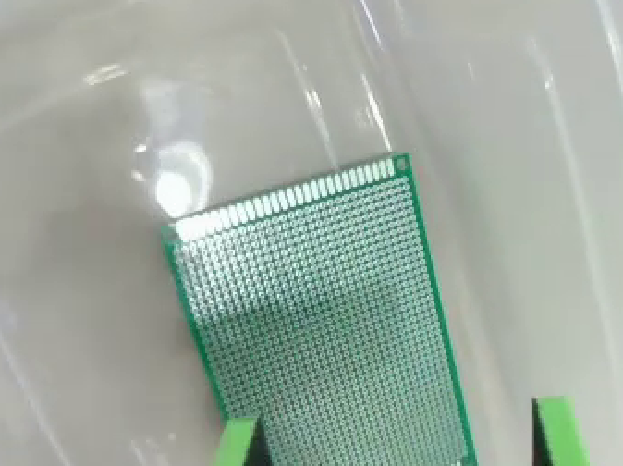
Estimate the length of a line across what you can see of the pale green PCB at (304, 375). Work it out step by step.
True size ≈ 8.3 cm
Edges: (217, 402), (449, 332)
Size in pixels = √((449 - 217)² + (402 - 332)²) = 242 px
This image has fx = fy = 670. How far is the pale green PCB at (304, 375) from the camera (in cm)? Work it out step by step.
Distance from the camera = focal length × true size / size in pixels = 670 × 8.3 / 242 = 23.0 cm
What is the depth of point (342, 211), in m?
0.211
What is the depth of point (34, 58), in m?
0.166
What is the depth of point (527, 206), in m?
0.240
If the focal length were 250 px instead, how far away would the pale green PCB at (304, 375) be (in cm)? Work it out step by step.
Distance from the camera = focal length × true size / size in pixels = 250 × 8.3 / 242 = 8.6 cm
